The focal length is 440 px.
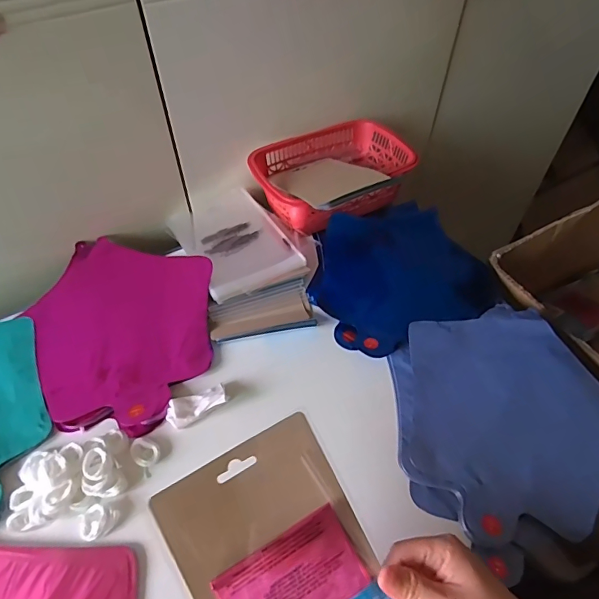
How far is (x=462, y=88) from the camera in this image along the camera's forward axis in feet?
3.86

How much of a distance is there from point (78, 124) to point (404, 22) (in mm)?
516

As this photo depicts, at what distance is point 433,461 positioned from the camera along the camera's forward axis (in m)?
0.42

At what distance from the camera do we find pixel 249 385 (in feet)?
1.54

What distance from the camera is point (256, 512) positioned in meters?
0.29

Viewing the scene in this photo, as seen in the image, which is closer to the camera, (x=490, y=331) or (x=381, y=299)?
(x=490, y=331)

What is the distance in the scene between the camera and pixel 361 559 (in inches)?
11.77

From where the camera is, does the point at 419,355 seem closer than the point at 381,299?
Yes

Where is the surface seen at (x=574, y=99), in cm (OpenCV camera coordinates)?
(65.3, -47.5, 104.5)

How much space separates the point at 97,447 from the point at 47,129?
0.48 m

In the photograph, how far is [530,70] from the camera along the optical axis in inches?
42.02

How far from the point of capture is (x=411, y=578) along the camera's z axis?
29.2cm

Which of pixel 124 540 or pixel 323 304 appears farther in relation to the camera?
pixel 323 304

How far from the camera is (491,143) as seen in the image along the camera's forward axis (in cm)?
123.4

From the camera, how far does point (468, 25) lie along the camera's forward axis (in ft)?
3.58

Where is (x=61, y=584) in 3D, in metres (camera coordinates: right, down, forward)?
(-0.192, 0.230, 0.355)

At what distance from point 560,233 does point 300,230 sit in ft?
1.34

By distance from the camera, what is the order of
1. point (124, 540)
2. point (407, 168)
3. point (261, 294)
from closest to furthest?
point (124, 540) → point (261, 294) → point (407, 168)

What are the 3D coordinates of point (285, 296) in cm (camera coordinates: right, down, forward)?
(-1.8, -0.4, 54.7)

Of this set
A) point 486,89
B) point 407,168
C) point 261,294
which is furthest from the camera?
point 486,89

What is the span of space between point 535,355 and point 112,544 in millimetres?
465

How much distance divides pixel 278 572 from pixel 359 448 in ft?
0.56

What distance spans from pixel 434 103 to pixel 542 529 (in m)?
0.65
